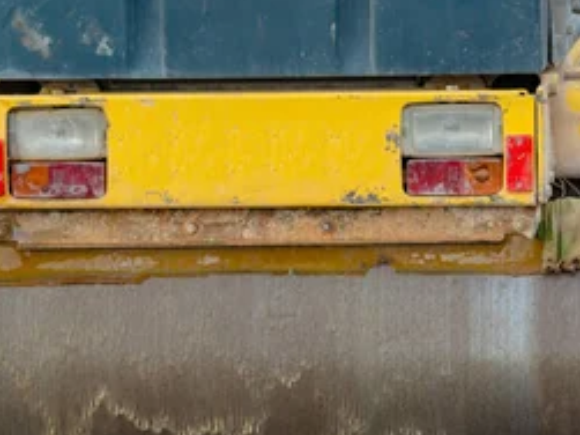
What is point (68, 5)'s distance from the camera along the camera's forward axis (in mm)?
9626

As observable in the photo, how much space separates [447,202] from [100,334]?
2.47 feet

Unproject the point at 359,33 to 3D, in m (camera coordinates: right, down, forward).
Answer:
(0.14, -0.36, 9.51)

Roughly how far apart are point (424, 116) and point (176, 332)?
665mm

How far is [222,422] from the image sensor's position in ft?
31.2

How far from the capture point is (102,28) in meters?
9.62

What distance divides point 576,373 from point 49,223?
1093mm

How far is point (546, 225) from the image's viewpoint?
31.1 ft

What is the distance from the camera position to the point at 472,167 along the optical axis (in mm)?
9333

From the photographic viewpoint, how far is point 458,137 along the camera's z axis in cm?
929

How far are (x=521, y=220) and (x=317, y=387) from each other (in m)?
0.51

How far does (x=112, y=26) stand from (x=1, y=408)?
783 mm

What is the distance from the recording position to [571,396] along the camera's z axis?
9383 mm

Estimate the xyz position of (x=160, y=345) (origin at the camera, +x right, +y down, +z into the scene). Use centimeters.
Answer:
(-25, 25, 952)

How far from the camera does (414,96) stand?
9.28m

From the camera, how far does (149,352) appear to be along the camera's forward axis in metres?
9.52

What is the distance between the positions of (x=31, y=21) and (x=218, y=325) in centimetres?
73

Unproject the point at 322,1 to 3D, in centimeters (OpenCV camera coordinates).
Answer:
(6, -42, 950)
